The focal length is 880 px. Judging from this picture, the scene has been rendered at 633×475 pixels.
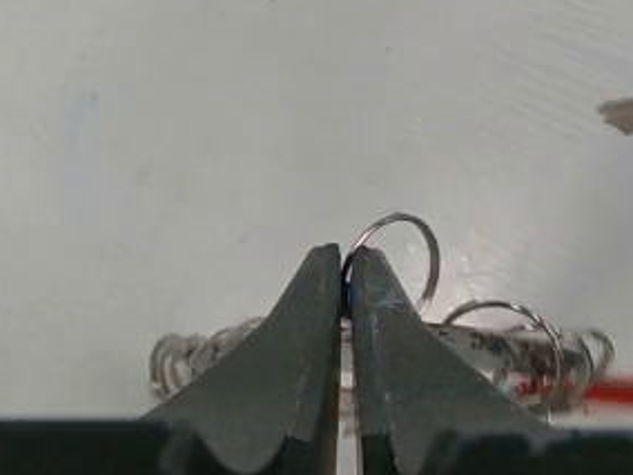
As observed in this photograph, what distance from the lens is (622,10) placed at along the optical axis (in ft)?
1.083

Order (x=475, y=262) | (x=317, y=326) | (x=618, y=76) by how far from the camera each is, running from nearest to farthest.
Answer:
(x=317, y=326) < (x=475, y=262) < (x=618, y=76)

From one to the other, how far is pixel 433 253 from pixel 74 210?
0.124 meters

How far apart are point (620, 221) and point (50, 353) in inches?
7.73

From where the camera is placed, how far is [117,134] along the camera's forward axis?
316 mm

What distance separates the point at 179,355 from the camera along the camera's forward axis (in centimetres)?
28.5

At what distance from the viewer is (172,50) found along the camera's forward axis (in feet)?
1.075

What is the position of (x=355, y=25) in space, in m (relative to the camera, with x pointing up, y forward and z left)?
(0.081, 0.330, -0.015)

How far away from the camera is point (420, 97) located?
319 mm

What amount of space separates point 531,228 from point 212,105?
122 mm

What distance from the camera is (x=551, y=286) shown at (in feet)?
0.960

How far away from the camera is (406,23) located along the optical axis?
12.99 inches

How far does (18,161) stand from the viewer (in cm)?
31.3

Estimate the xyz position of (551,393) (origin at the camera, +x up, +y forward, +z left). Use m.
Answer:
(-0.047, 0.269, -0.072)

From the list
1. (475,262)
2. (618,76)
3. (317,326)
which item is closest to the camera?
(317,326)

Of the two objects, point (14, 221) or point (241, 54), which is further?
point (241, 54)

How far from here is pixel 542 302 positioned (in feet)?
0.954

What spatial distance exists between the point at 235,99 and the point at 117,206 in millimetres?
57

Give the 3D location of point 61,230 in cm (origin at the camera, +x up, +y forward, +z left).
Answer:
(0.3, 30.3, 8.7)

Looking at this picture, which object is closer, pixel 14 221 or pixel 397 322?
pixel 397 322

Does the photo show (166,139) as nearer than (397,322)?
No

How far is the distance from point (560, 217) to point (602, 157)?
29mm

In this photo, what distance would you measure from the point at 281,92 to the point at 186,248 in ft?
0.223
